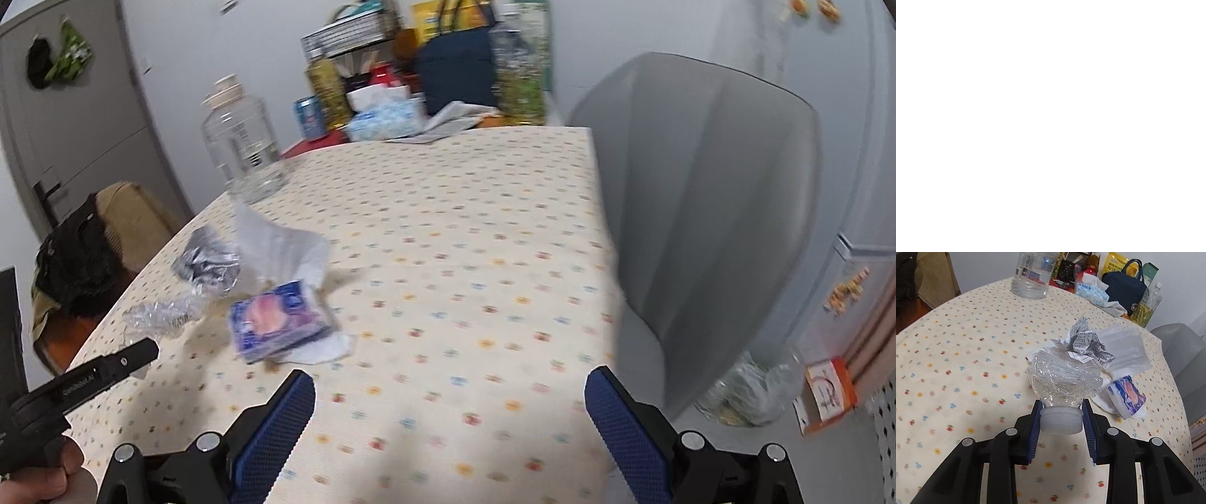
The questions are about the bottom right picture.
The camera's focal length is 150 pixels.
Q: Do you think the crumpled printed paper at pixel (1085, 343) or the blue-and-pink wrapper at pixel (1128, 395) is closer to the camera?
A: the crumpled printed paper
Q: Please give distance of the crumpled printed paper at pixel (1085, 343) from the white face mask at pixel (1124, 351). Roughly is fine.
A: about 105 millimeters
Q: For this image, is the camera closer to the flowered tablecloth at pixel (951, 368) or not, when compared with the white face mask at pixel (1124, 351)? Yes or no?
A: yes
Q: How far is the surface at (1105, 425) from where the picture was taken? Roughly is fine.
A: about 85 millimeters
Q: From where this photo was taken, how far away is the surface at (1004, 277)? Roughly is fine.
A: about 936 millimeters
